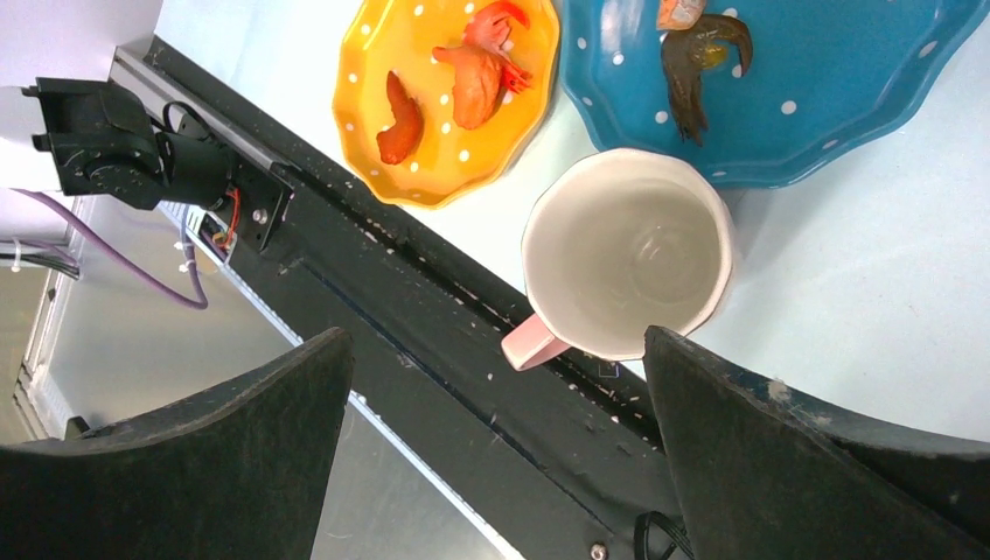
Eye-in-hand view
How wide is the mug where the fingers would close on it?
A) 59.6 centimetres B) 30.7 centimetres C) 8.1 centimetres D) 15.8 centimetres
C
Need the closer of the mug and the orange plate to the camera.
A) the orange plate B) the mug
B
